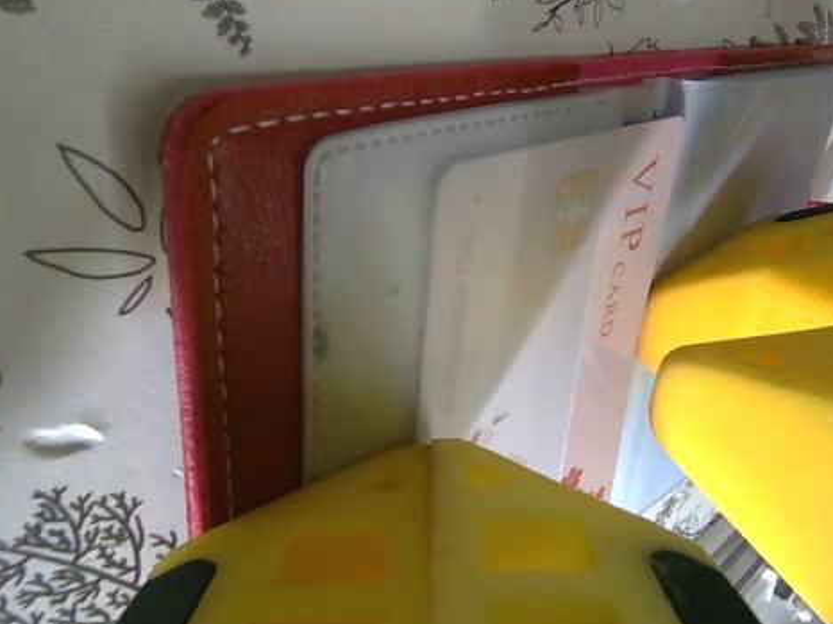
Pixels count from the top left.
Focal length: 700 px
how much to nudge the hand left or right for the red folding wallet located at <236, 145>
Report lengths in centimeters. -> 1.8 centimeters to the left to line up with the red folding wallet located at <236, 145>.
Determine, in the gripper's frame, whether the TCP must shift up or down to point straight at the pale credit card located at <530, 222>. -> In the gripper frame, the vertical direction toward the pale credit card located at <530, 222> is up.
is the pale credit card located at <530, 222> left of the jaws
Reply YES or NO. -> NO
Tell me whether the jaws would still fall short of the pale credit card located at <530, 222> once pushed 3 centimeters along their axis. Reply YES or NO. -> NO
